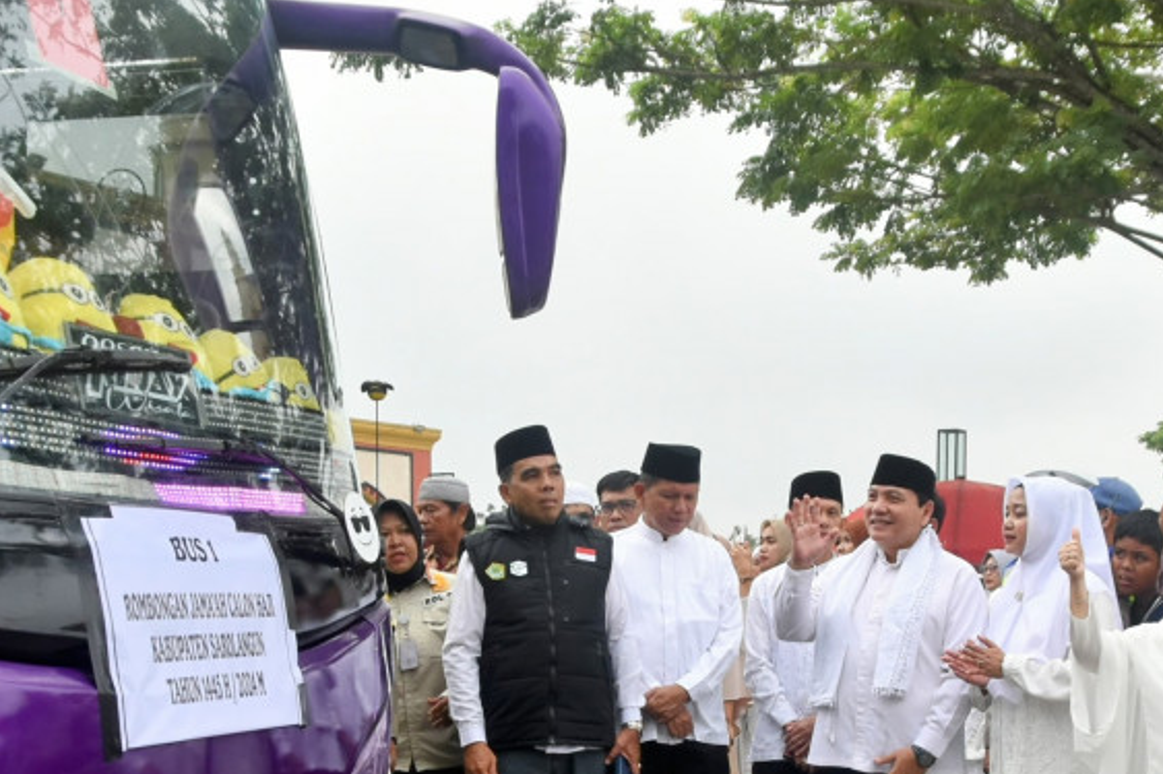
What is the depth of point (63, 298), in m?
2.830
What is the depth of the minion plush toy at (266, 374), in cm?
330.7
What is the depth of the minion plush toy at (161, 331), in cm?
306.1
